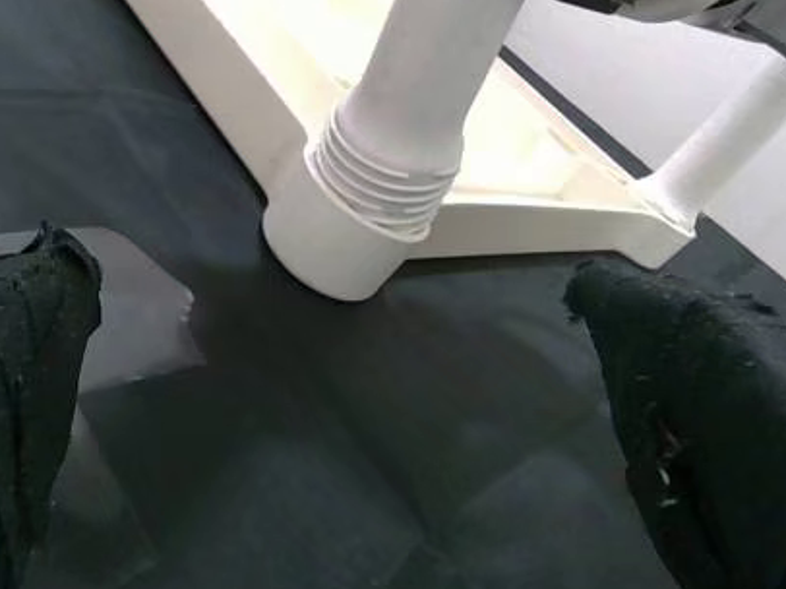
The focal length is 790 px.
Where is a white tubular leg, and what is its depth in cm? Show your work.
Location: (742, 124)
Edge pixels: (706, 121), (748, 162)
Size in pixels = sqrt((748 - 706)^2 + (162 - 121)^2) = 59 px
Physical size ≈ 3.7 cm
Depth = focal length * physical size / size in pixels = 790 * 3.7 / 59 = 49.5 cm
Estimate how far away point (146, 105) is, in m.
0.333
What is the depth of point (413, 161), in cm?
26.8
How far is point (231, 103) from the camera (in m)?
0.340
